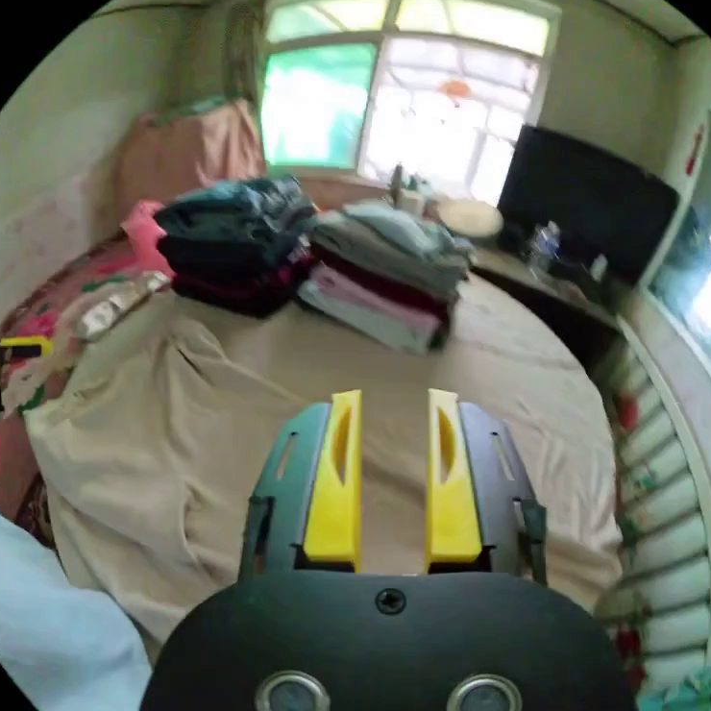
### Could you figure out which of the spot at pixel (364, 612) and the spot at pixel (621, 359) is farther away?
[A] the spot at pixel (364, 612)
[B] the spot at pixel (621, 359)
B

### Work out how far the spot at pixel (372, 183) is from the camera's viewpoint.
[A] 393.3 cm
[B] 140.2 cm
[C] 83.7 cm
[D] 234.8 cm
B

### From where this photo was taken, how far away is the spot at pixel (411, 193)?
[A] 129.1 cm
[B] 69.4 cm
A

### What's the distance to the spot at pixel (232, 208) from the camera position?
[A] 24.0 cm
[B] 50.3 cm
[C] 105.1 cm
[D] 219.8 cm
B

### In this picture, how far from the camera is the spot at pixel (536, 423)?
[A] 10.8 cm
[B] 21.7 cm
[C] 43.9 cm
C

